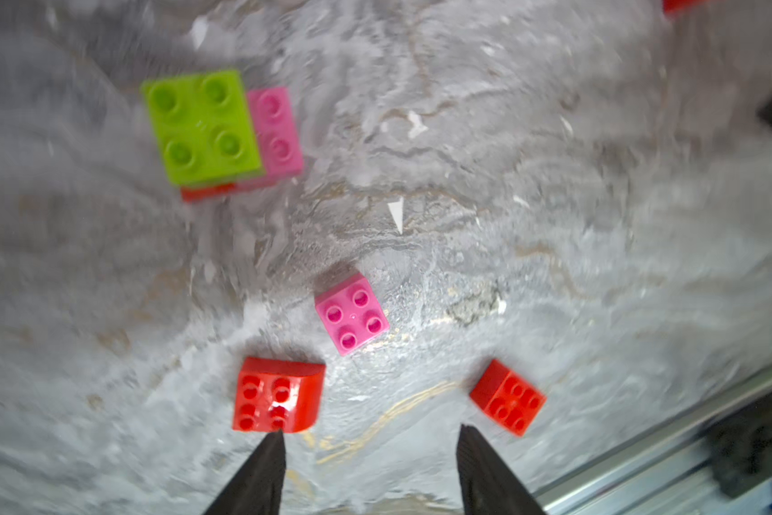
(1) If a robot cleared objects in order of distance from the camera, nearest first, would the lime green brick at <202, 126> be cleared before the pink brick at <351, 313>?
Solution: yes
(2) If someone said the pink brick at <351, 313> is farther from the camera than the lime green brick at <202, 126>, would they be wrong or right?
Solution: right
(3) From the camera's viewpoint, on which side of the lime green brick at <202, 126> is the pink brick at <351, 313> not located: left or right?
Solution: left
(4) Suppose the wrist-camera picture is spun 180 degrees. Of the red curved lego at <277, 395> or the lime green brick at <202, 126>, which ends up closer to the image's top?
Solution: the red curved lego
(5) Reading this photo left to right like a line of text, which comes first, the lime green brick at <202, 126> or the pink brick at <351, 313>?
Solution: the lime green brick
